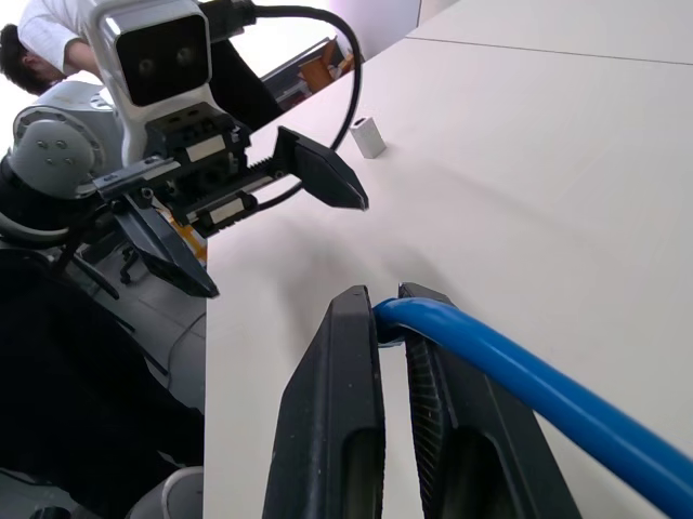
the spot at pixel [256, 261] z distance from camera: 37.2 centimetres
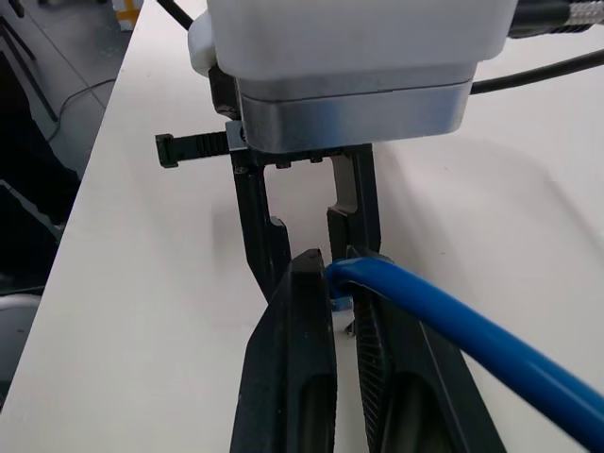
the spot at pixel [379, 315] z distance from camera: 6.7 centimetres
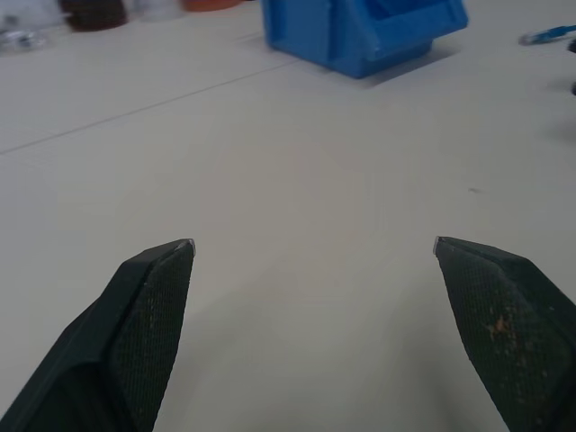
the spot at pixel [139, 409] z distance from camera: 6.5 centimetres
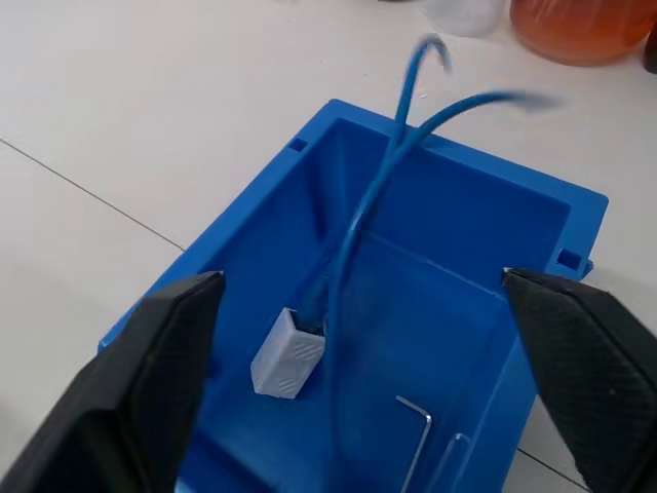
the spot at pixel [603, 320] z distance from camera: 6.9 centimetres
